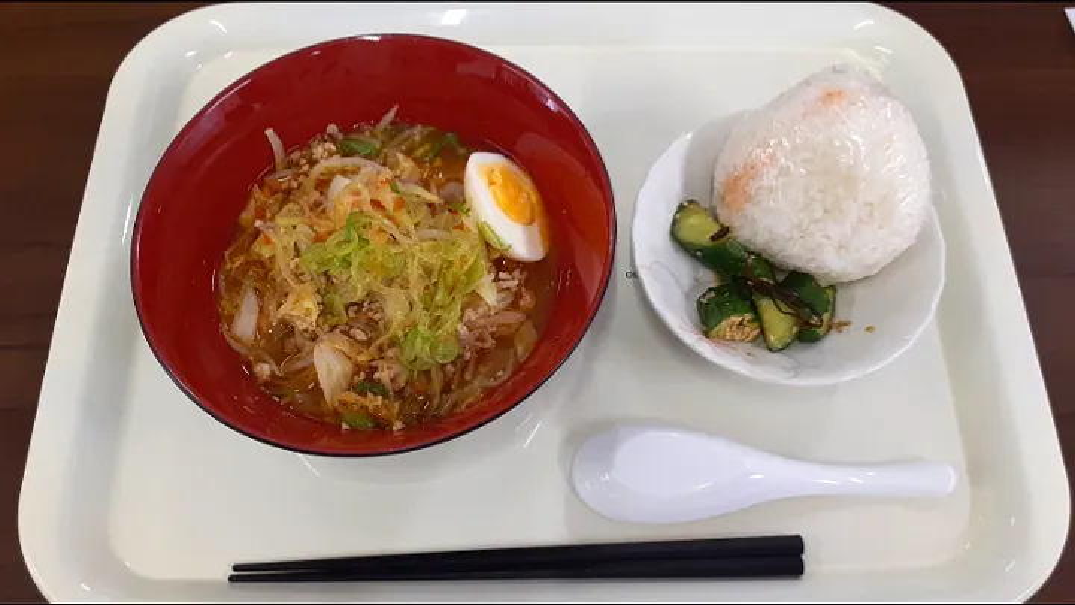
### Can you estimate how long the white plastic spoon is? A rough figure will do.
Approx. 146 mm.

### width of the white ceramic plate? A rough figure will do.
Approx. 122 mm.

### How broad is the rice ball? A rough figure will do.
Approx. 88 mm.

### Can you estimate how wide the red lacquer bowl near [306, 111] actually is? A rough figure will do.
Approx. 193 mm.

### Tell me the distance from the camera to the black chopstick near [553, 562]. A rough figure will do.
Approx. 453 mm.

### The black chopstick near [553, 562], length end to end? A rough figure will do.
Approx. 212 mm.

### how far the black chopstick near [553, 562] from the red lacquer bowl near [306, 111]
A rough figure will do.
Approx. 217 mm.

